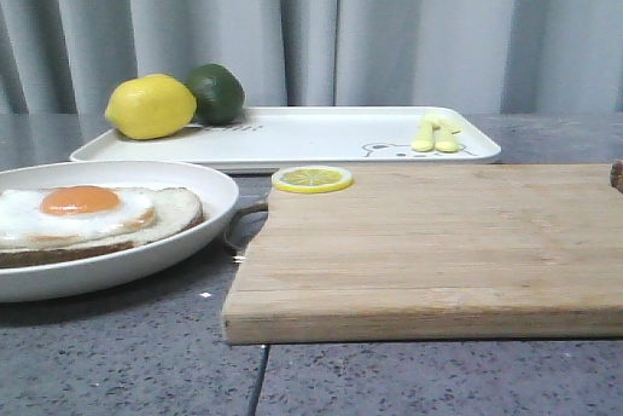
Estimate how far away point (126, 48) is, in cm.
83.0
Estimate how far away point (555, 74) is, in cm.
85.7
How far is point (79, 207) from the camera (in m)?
0.334
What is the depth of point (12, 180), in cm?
40.7
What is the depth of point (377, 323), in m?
0.257
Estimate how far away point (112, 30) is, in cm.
80.1
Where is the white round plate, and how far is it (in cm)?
(217, 196), 39.4 cm
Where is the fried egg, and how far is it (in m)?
(34, 217), 0.333 m
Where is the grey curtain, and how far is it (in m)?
(502, 47), 0.785 m
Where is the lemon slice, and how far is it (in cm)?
(338, 179), 41.2 cm
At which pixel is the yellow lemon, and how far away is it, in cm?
(146, 107), 58.9 cm
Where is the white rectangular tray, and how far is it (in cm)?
(413, 143), 57.0 cm
